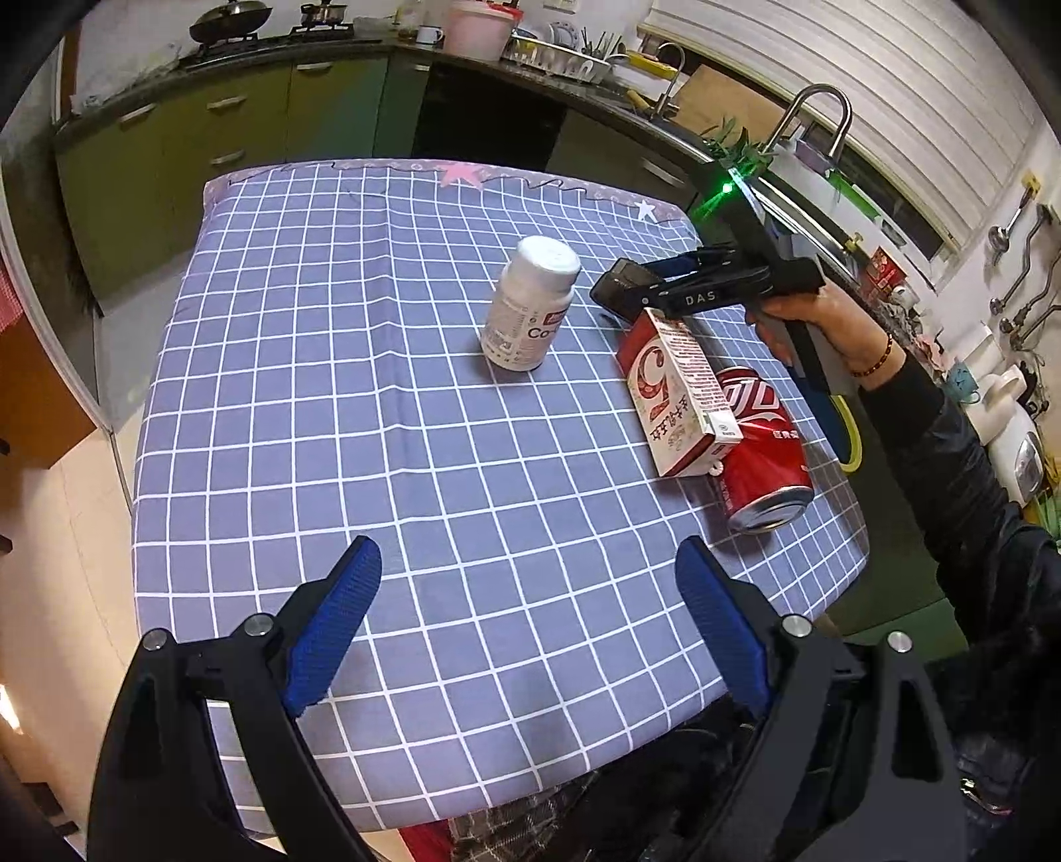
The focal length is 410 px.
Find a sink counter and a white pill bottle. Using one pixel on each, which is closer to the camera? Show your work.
Sink counter: pixel (805, 197), depth ≈ 91.1 cm
White pill bottle: pixel (530, 305), depth ≈ 22.5 cm
Compare the depths: 22.5 < 91.1
Answer: white pill bottle
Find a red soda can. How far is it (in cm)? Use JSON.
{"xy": [762, 451], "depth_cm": 23.4}
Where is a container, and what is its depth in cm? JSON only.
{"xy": [613, 292], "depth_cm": 33.2}
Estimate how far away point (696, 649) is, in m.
0.200
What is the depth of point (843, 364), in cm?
25.4
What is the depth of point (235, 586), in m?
0.148
